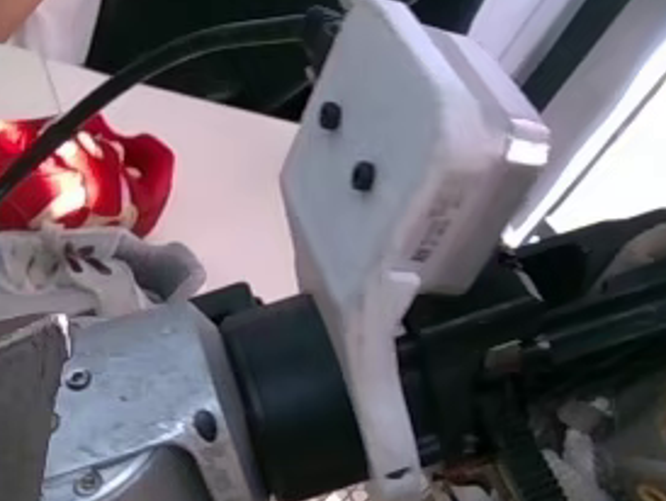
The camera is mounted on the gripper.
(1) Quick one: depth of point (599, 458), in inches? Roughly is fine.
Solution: 9 in
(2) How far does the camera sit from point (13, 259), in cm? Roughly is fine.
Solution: 48 cm
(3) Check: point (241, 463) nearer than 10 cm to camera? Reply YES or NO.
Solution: NO
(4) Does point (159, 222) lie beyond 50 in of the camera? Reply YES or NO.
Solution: NO
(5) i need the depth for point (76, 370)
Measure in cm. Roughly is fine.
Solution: 21 cm
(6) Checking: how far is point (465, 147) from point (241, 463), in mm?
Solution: 89 mm
